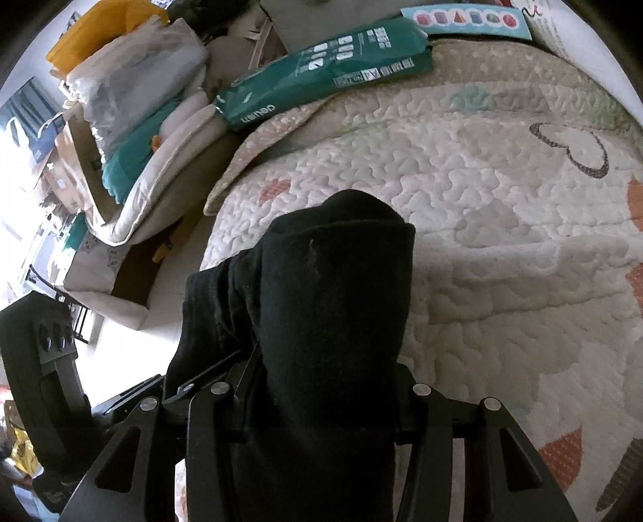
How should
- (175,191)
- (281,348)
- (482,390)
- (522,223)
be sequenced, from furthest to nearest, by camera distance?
1. (175,191)
2. (522,223)
3. (482,390)
4. (281,348)

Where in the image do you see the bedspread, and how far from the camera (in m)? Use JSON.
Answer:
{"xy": [482, 209], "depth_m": 0.162}

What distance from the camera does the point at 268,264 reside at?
0.111 meters

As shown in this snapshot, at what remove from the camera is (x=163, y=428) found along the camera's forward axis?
59 millimetres

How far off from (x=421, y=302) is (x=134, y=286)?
1.170 m

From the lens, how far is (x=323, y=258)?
9.3 centimetres

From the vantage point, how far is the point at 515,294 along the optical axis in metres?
0.126

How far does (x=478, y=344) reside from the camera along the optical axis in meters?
0.134

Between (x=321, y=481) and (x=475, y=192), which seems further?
(x=475, y=192)

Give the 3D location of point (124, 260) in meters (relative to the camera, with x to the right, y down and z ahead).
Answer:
(-0.862, -0.072, 0.849)

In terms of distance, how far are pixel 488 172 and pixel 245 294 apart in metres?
0.223

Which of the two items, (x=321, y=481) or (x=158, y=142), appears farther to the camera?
(x=158, y=142)

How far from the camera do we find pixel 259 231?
0.255 meters

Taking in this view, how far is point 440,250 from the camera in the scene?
0.518 feet

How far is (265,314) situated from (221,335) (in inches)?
2.08

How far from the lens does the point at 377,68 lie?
8.22 inches

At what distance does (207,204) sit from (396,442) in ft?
1.302

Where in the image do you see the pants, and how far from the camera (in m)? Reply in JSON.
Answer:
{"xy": [330, 313], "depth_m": 0.085}

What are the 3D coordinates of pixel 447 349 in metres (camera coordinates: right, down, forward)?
(0.086, 0.049, 0.143)
